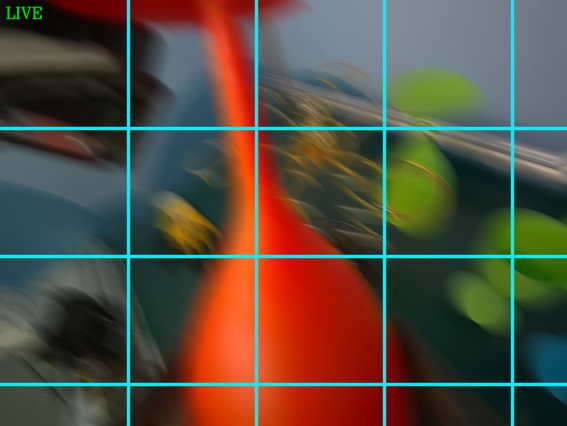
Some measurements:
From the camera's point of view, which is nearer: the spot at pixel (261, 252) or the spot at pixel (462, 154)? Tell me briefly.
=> Should be the spot at pixel (261, 252).
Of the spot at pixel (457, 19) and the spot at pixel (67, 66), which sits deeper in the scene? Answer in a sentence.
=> The spot at pixel (457, 19) sits farther back.
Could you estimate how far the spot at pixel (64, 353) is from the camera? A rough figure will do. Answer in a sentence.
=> It's 41 cm away.
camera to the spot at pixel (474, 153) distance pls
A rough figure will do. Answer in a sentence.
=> The spot at pixel (474, 153) sits about 47 cm away.
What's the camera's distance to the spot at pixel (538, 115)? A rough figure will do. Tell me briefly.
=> Roughly 39 cm from the viewpoint.
